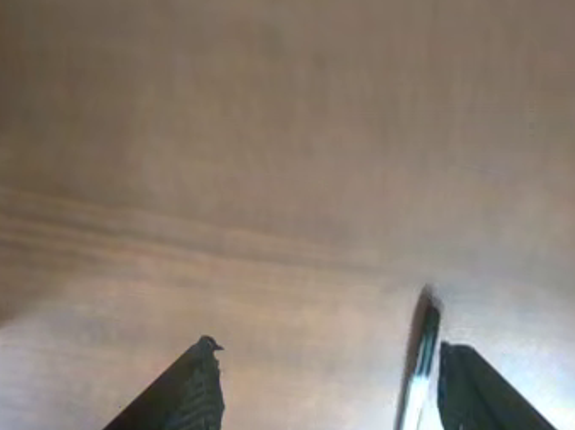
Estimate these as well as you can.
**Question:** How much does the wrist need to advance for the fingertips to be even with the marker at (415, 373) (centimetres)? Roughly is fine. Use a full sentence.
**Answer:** Ignoring sideways offset, the marker at (415, 373) is ahead of the fingertips along the approach axis by 21 centimetres.

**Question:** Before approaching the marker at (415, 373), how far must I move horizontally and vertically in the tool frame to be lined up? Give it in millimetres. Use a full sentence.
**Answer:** The alignment correction needed for the marker at (415, 373) in the gripper frame is 53 millimetres right and 205 millimetres down.

